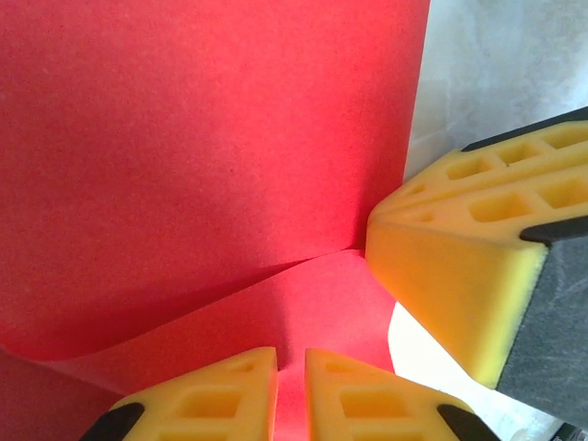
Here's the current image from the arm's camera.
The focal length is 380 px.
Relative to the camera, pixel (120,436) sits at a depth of fifty-four millimetres.
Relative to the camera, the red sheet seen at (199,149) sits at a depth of sixty-six millimetres.
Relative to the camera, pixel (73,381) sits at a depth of sixty-four millimetres.
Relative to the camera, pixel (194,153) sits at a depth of sixty-six millimetres.
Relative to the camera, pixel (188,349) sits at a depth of seventy-six millimetres.
